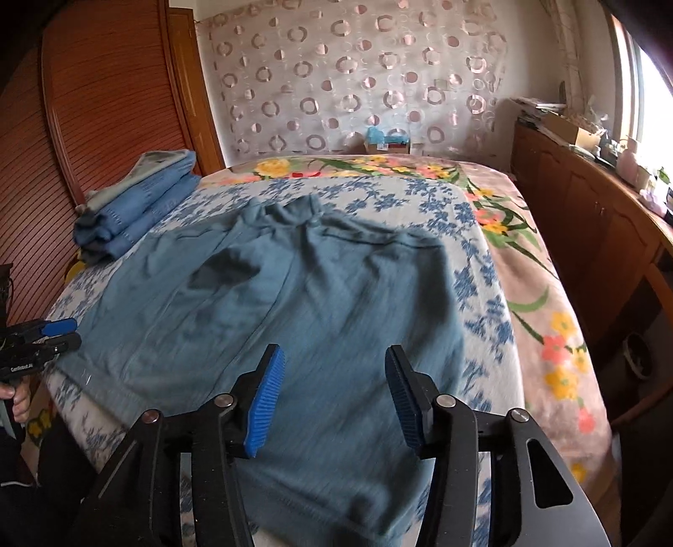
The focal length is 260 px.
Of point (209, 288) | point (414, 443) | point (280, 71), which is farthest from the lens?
point (280, 71)

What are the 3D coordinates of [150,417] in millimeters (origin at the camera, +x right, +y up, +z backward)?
(-59, -41, -64)

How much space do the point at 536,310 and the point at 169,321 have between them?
0.67 metres

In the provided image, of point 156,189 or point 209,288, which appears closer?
point 209,288

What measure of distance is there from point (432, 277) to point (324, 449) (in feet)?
0.55

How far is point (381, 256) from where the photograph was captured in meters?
0.26

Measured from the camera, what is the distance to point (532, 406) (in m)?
0.33

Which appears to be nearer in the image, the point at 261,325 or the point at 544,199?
the point at 261,325

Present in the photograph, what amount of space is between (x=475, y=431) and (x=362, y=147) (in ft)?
6.63

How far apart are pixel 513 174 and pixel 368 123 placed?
111.9cm

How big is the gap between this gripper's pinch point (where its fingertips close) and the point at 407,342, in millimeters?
72

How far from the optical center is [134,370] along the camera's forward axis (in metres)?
0.18

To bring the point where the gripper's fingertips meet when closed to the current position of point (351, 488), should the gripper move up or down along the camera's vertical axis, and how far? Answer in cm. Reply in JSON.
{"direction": "down", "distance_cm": 7.2}

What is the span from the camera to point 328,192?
0.40 meters

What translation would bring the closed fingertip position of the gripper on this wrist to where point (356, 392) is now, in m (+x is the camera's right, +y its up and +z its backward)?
(0.014, -0.027, -0.032)

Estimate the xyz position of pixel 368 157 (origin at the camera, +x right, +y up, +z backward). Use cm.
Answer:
(17.9, 67.7, -120.2)

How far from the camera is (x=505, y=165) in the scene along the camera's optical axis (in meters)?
1.51

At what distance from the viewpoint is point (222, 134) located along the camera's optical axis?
1837 mm

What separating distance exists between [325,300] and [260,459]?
134mm

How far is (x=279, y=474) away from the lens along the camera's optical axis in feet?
0.41

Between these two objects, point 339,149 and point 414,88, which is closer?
point 414,88

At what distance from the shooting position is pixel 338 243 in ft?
0.91

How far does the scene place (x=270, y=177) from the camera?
3.535 feet

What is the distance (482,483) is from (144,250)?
454mm

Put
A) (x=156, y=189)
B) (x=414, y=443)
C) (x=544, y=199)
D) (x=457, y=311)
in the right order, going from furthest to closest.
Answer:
(x=544, y=199), (x=156, y=189), (x=457, y=311), (x=414, y=443)

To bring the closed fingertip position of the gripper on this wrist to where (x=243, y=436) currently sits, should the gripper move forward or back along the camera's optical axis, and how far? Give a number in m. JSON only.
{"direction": "back", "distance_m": 0.061}

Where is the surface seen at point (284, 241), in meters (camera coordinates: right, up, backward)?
(-0.053, 0.057, -0.287)
